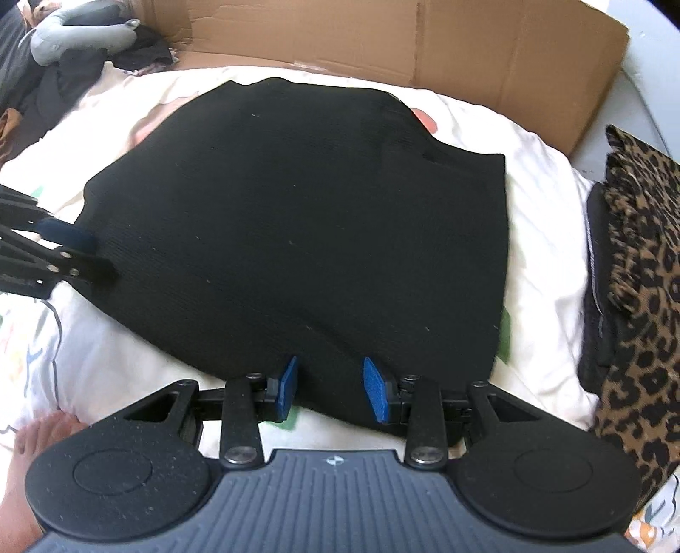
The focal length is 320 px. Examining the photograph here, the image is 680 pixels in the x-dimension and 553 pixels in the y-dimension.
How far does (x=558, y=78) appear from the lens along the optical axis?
21.9cm

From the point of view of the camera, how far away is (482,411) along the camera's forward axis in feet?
0.231

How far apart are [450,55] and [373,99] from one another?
162 mm

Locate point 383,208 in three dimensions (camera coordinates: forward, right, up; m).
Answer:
(0.200, 0.030, 0.052)

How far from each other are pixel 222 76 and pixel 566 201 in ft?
1.475

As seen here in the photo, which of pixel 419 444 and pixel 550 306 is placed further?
pixel 550 306

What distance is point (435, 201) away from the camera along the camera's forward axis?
0.671 ft

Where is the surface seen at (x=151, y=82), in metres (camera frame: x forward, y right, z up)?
(0.358, -0.295, 0.327)

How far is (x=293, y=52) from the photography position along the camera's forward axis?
39.4 cm

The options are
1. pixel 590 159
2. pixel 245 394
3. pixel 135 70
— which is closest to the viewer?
pixel 245 394

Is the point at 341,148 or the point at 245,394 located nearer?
the point at 245,394

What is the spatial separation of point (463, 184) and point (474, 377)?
142 millimetres

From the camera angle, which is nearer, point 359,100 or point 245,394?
point 245,394

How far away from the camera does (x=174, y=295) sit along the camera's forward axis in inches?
6.82

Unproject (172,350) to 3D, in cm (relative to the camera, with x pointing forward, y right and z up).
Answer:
(16.5, -9.7, -3.6)

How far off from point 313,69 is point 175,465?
50.2cm

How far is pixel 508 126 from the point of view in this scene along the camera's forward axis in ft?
0.908

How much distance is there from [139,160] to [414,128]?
244 millimetres

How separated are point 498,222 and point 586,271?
0.095 m

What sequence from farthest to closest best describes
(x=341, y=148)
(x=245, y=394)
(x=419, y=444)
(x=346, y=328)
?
(x=341, y=148)
(x=346, y=328)
(x=245, y=394)
(x=419, y=444)

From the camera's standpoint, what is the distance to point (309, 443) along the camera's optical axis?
148mm

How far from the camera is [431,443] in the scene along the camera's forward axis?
0.195 feet

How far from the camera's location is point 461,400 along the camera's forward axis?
3.20 inches
